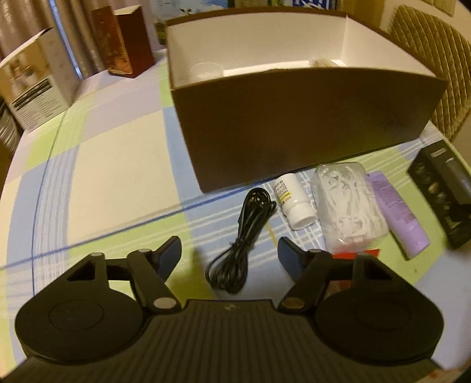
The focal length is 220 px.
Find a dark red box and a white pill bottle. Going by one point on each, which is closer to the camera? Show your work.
Dark red box: pixel (127, 41), depth ~ 31.2 cm
White pill bottle: pixel (295, 203), depth ~ 18.4 cm
Comparison: 18.4 < 31.2
Answer: white pill bottle
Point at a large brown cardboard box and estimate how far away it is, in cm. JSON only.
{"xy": [309, 124], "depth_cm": 17.1}
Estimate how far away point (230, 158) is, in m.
0.184
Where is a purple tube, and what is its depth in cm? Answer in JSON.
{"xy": [397, 211], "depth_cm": 16.9}
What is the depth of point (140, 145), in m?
0.267
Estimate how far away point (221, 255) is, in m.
0.182
